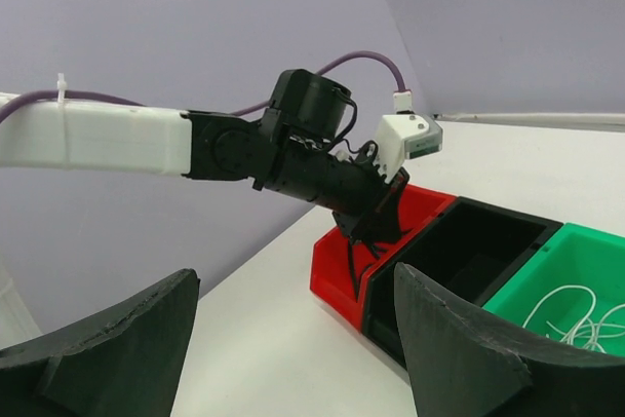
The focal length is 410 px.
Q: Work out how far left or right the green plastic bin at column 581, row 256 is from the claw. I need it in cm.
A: right: 23.0 cm
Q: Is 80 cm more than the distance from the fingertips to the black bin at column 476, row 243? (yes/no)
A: yes
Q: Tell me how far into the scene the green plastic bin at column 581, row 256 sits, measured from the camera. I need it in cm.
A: approximately 33.1 cm
